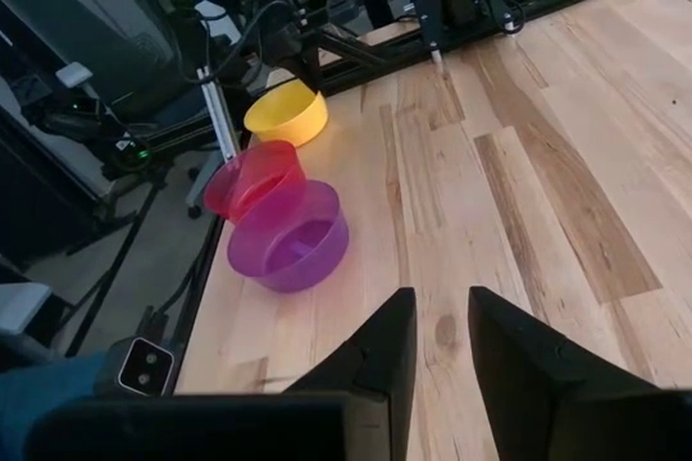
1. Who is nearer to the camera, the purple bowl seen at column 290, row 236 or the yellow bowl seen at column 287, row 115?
The purple bowl
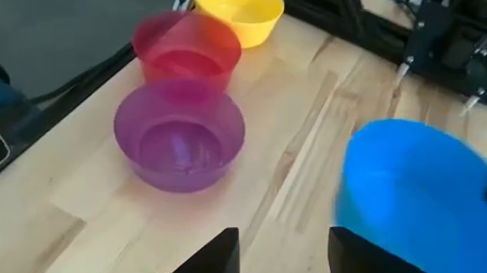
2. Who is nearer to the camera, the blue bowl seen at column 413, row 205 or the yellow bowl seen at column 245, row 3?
The blue bowl
